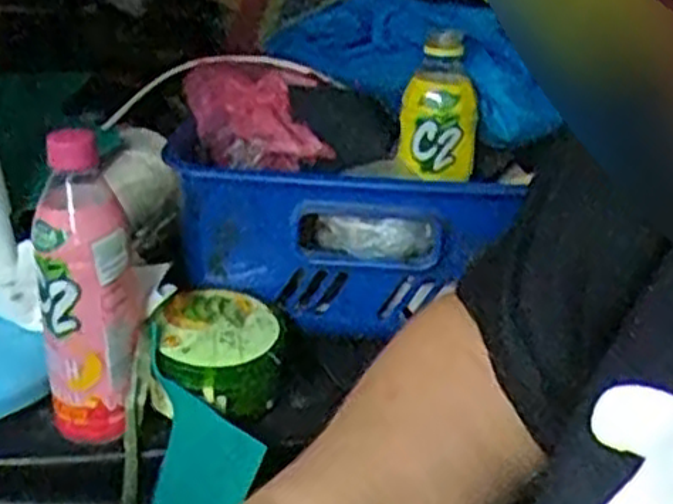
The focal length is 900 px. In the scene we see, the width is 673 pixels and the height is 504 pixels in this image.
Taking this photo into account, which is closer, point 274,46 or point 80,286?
point 80,286

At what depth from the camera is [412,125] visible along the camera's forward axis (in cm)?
69.2

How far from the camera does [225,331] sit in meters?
0.629

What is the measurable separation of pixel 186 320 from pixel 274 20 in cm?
40.5

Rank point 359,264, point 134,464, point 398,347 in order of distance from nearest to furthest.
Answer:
point 398,347
point 134,464
point 359,264

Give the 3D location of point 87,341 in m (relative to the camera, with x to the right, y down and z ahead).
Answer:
(-0.159, 0.057, 0.573)

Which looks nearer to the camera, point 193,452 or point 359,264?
point 193,452

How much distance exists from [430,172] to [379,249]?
0.282 ft

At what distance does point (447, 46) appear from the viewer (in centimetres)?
68.3

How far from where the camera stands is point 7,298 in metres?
0.626

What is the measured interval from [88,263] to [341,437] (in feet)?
0.843

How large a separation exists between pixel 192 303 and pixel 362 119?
0.671ft

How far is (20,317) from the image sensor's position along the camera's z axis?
63.6 cm

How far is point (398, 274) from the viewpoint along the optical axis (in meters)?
0.672

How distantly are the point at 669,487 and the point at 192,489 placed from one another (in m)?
0.418

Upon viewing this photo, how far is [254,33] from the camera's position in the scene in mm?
916

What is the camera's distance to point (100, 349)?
1.894 feet

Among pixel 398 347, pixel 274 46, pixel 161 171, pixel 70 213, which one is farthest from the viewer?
pixel 274 46

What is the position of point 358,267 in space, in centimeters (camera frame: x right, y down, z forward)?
(1.6, 1.2, 66.8)

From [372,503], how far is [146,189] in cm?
49.2

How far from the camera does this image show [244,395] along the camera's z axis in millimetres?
624

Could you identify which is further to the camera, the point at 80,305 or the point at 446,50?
the point at 446,50

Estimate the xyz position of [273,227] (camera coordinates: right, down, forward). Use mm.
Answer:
(-46, -18, 661)
